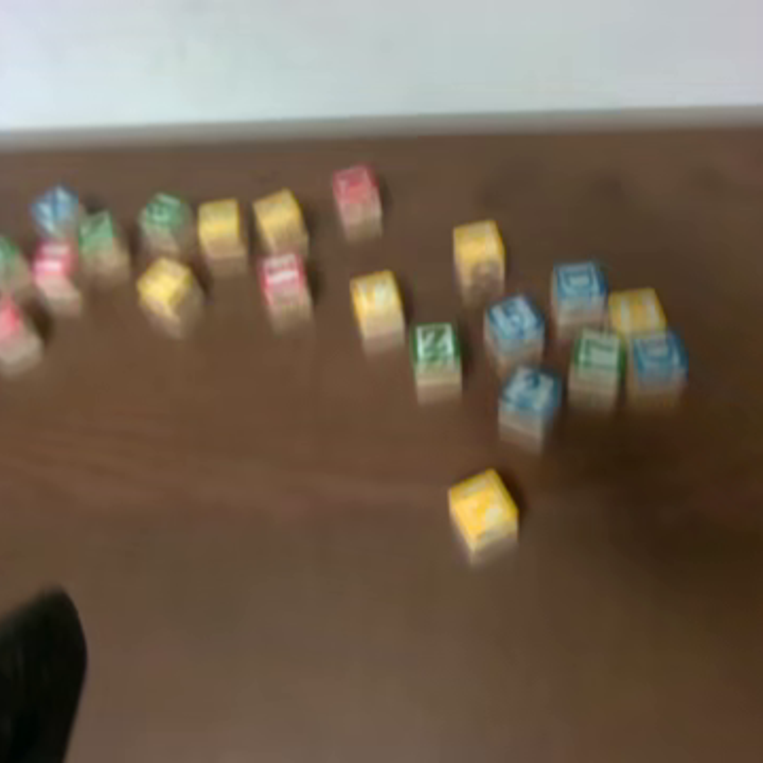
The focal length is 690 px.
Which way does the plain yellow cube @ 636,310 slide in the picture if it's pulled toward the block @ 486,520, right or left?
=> Left
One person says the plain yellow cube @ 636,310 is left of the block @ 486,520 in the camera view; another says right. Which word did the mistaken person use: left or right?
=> Left
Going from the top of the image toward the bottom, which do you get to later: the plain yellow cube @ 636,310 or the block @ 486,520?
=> The block
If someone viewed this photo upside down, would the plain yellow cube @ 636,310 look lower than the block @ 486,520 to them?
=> Yes
